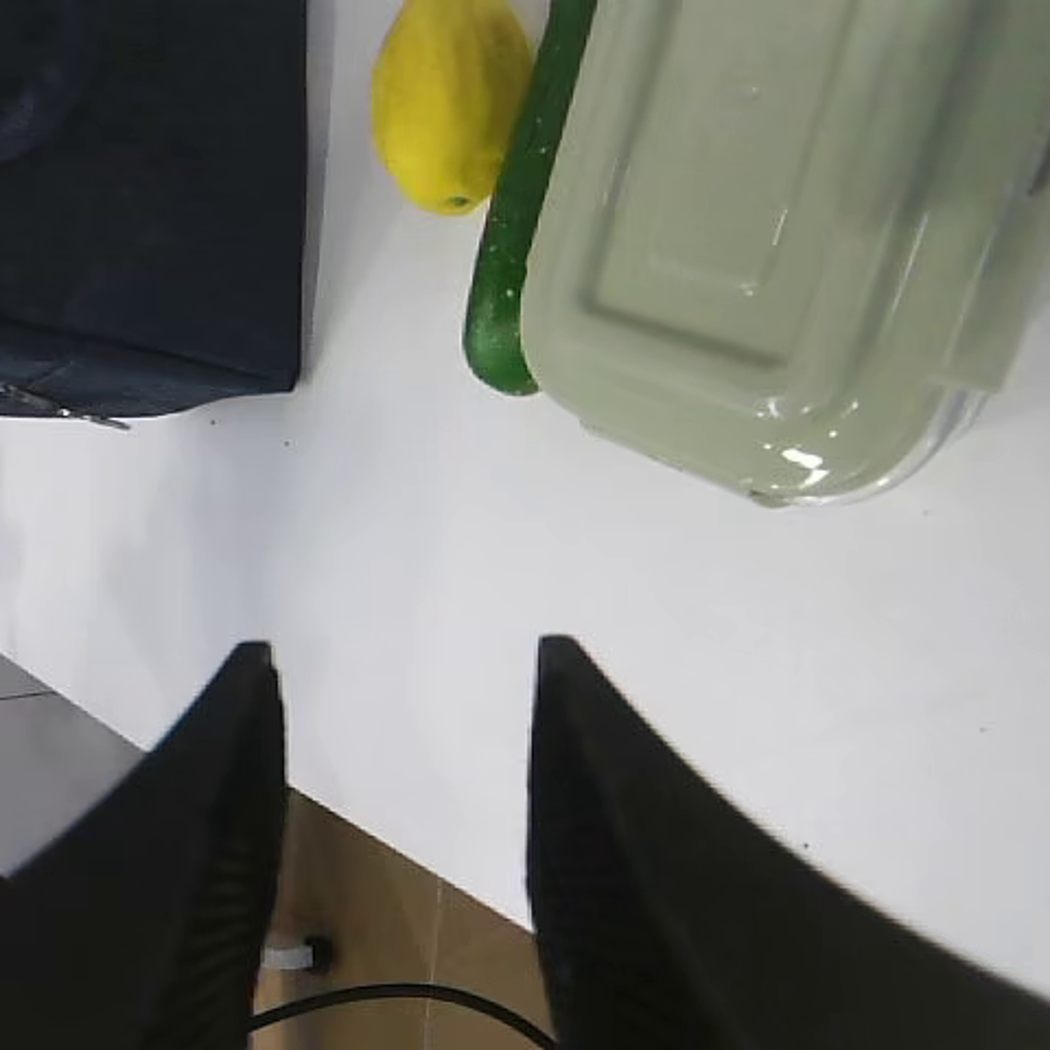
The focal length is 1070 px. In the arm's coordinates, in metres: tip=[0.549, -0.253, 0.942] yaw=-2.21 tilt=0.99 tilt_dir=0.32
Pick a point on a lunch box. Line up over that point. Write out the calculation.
Lunch box: pixel (773, 222)
Going straight down, the gripper lands at: (991, 638)
Error right in the image ≈ -0.012 m
Error up in the image ≈ 0.080 m
Image right, in the arm's axes = (cos(yaw), sin(yaw)) = (cos(-2.21), sin(-2.21)) = (-0.597, -0.803)
Image up, in the arm's axes = (-sin(yaw), cos(yaw)) = (0.803, -0.597)
Move = error right × image right + error up × image up = -0.012 × (-0.597, -0.803) + 0.080 × (0.803, -0.597) = (0.071, -0.038) m
Target = tip + move = (0.549, -0.253) + (0.071, -0.038) = (0.620, -0.291) m
Distance to move = √(0.071² + (-0.038)²) = 0.081 m
Lined up before moving (within 0.02 m)? 0.081 ≥ 0.02, so no
